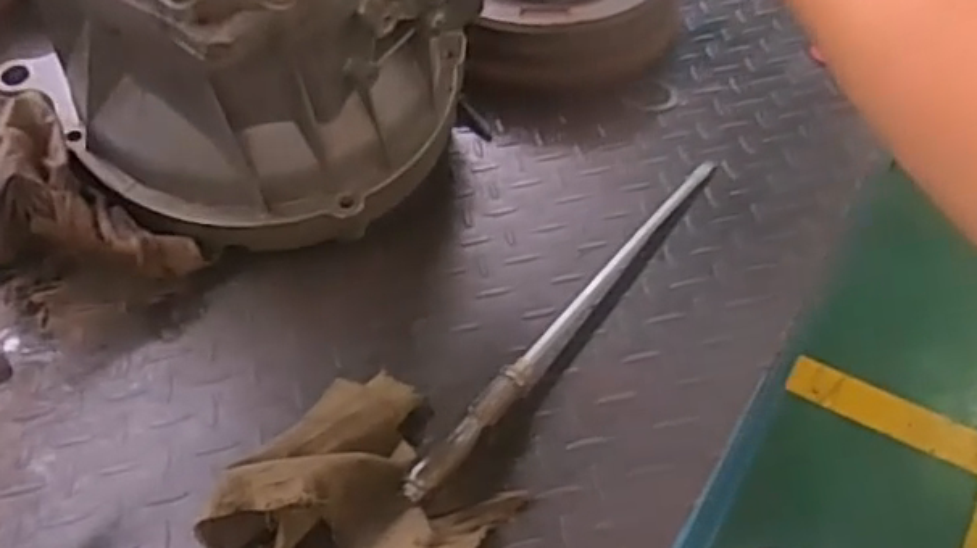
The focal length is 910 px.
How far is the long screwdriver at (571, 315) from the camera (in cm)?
61.2
